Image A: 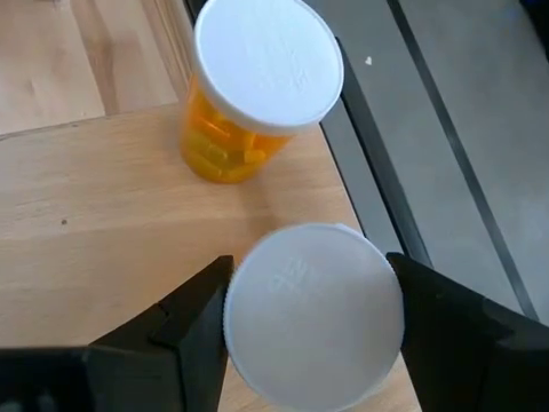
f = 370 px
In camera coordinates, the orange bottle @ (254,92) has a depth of 10.0 cm.
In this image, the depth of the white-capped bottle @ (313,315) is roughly 8.7 cm.
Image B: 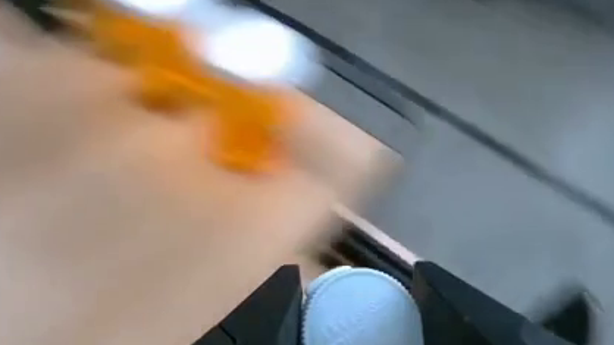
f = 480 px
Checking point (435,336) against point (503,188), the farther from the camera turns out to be point (503,188).
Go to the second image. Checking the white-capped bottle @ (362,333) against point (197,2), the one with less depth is the white-capped bottle @ (362,333).
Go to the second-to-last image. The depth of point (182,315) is 6.8 cm.
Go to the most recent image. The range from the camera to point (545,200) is 165.1 cm.
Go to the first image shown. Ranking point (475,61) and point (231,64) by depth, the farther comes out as point (475,61).
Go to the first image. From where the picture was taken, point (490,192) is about 163.7 cm away.
